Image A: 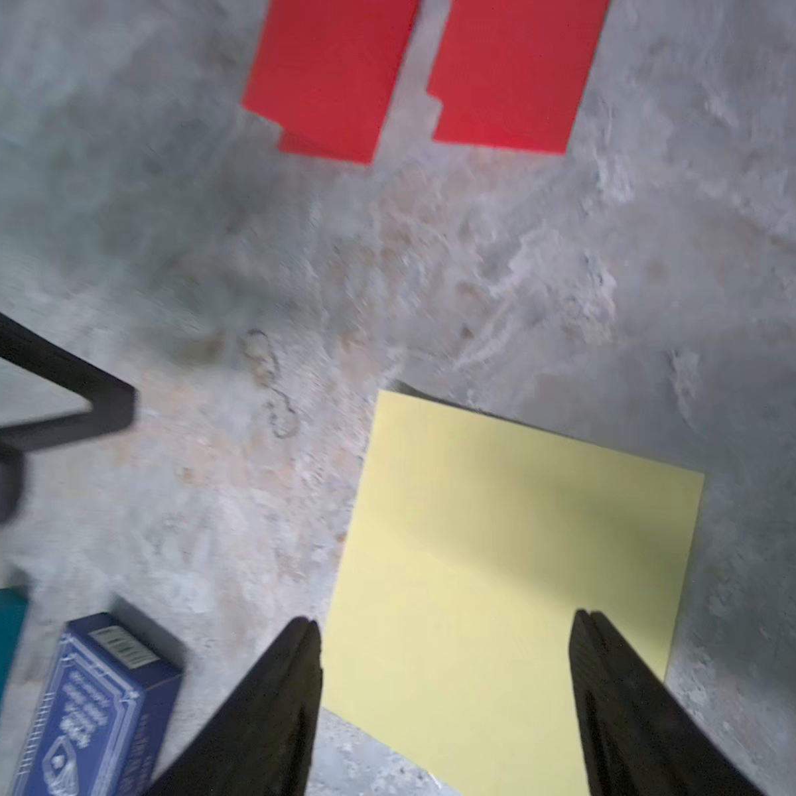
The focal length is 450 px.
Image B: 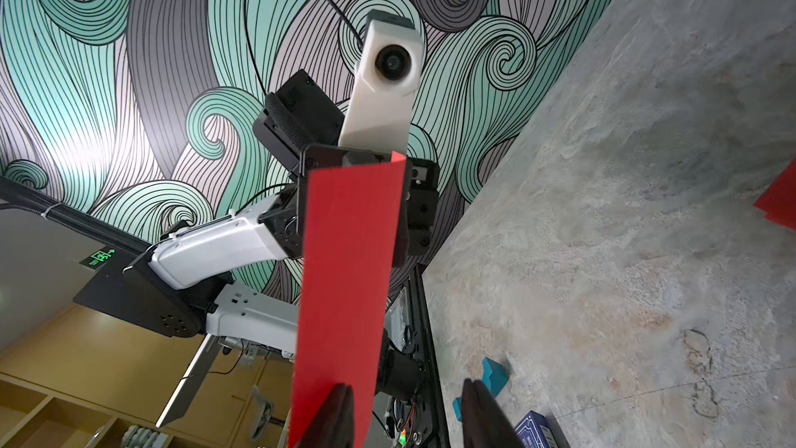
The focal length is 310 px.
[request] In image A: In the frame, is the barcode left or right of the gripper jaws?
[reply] left
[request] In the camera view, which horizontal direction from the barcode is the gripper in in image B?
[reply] left
